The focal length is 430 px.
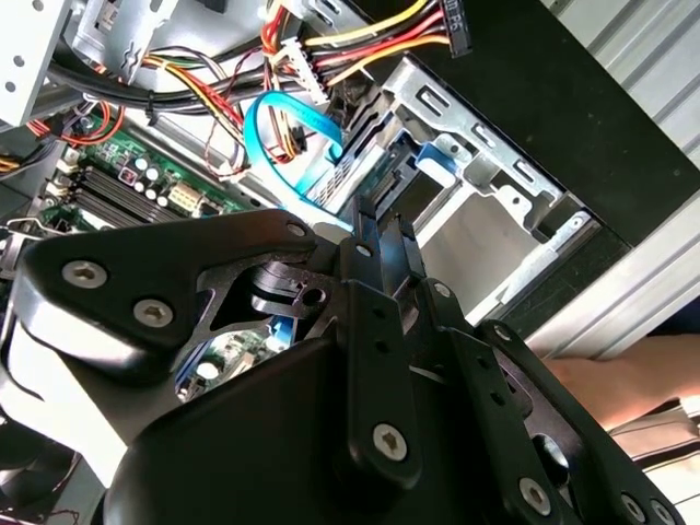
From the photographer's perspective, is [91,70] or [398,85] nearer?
[398,85]

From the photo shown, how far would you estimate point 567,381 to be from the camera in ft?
1.385

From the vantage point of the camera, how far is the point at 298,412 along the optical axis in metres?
0.071

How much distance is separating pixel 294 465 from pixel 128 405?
0.088 ft

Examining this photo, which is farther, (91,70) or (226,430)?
(91,70)

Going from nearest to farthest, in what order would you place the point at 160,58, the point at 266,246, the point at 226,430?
1. the point at 226,430
2. the point at 266,246
3. the point at 160,58

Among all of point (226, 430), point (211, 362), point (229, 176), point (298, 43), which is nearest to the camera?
point (226, 430)

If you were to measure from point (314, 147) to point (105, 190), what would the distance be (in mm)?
157

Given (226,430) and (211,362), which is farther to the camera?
(211,362)

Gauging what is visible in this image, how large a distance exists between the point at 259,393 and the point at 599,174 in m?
0.150

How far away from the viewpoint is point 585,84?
0.471ft

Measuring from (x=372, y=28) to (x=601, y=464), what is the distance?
0.414ft

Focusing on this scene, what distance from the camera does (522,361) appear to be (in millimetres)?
111

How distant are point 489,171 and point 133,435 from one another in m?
0.164

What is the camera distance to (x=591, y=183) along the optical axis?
0.528 feet

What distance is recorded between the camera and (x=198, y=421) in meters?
0.061

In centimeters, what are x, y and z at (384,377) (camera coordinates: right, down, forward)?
(0.6, 2.1, 7.6)

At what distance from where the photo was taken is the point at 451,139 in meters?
0.167

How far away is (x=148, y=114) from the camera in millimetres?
254

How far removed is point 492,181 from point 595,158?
0.039 meters

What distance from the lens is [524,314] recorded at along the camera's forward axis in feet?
0.626

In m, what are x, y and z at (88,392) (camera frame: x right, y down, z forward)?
(-0.039, 0.019, 0.063)

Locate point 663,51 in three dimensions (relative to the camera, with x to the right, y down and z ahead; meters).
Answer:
(0.223, -0.148, 0.303)
